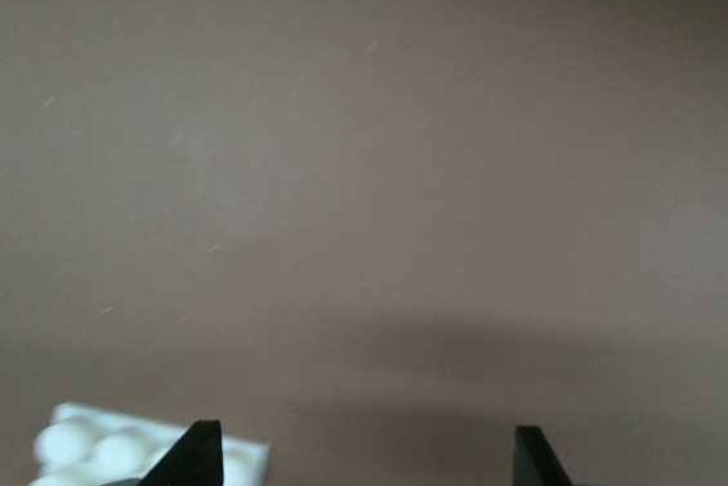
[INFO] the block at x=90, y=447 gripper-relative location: 7 inches left; 3 inches down; 5 inches forward
